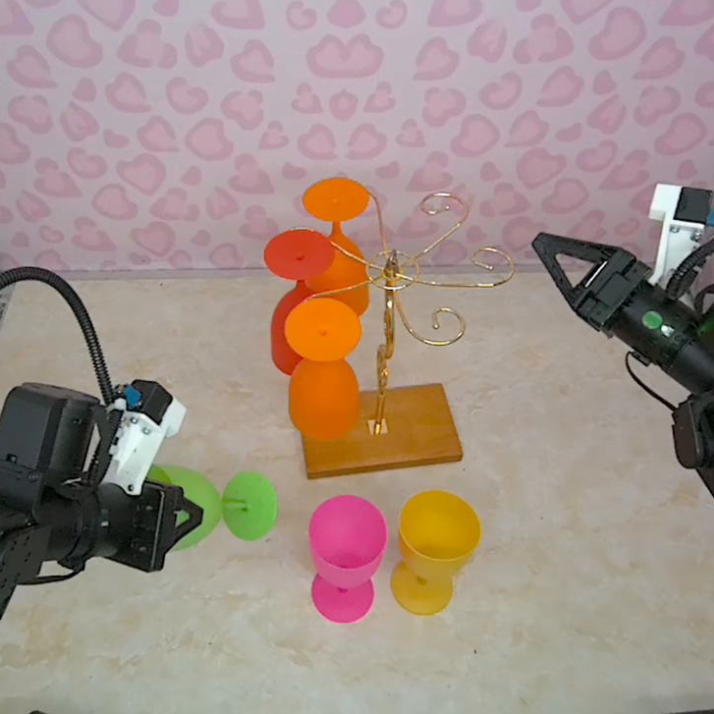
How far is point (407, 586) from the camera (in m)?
0.887
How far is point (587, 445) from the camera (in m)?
1.022
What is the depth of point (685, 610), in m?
0.875
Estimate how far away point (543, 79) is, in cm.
100.9
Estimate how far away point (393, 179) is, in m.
1.128
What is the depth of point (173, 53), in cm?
97.6
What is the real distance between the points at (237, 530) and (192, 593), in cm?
13.8
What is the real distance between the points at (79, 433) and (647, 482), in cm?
78.2
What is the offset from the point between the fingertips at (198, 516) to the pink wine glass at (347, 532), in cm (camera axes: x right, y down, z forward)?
14.5, 5.4, 14.2
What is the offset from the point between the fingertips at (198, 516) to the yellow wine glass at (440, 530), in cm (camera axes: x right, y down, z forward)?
24.7, 4.7, 12.6
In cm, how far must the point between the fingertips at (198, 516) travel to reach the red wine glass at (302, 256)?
28.6
